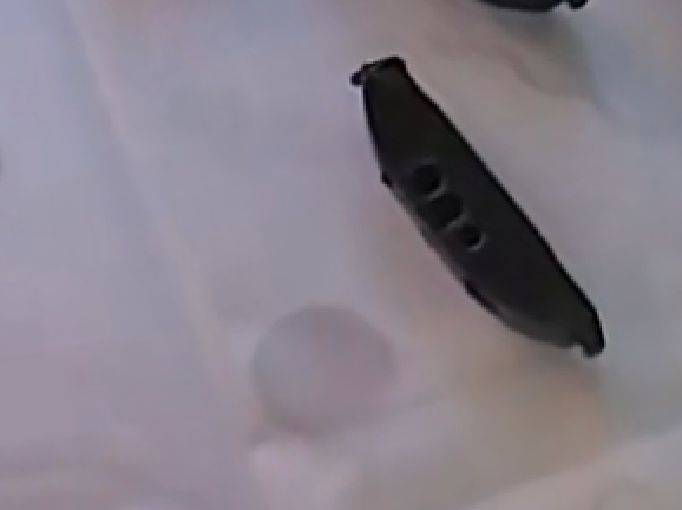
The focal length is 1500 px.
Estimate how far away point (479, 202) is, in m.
0.328
